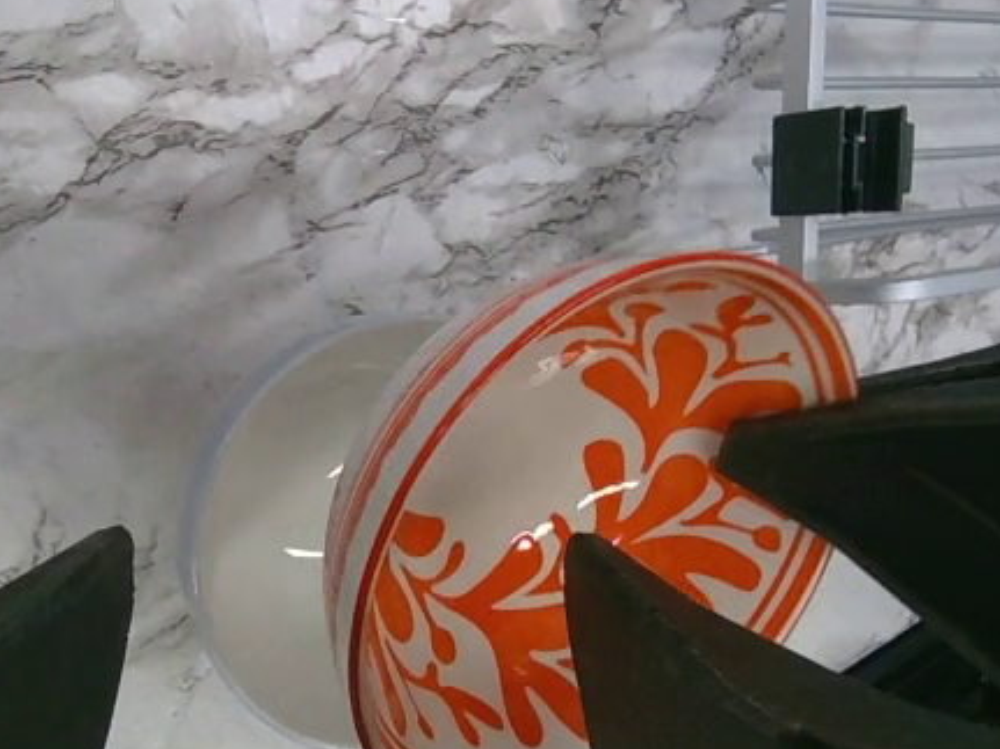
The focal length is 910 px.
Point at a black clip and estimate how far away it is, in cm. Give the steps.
Position in the image: (841, 161)
Opposite edges: (842, 107), (842, 214)
Apparent size = 214 - 107 = 107 px
Physical size: about 3.0 cm
Distance from the camera = focal length * physical size / apparent size = 910 * 3.0 / 107 = 25.5 cm
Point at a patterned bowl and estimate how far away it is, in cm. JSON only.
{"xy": [569, 409], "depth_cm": 19.7}
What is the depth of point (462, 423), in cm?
19.1
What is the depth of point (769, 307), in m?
0.168
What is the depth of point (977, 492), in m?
0.156
